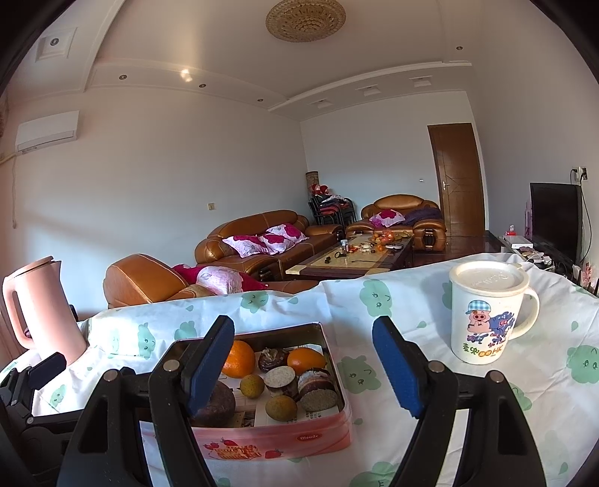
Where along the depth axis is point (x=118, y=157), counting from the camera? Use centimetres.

170.2 centimetres

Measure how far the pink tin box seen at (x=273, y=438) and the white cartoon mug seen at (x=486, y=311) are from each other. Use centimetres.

21.4 centimetres

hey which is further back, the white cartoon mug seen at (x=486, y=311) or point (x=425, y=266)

Point (x=425, y=266)

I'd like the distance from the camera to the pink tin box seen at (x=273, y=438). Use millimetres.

127 millimetres

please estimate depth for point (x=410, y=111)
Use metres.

3.312 metres

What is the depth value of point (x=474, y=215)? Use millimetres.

3290 millimetres

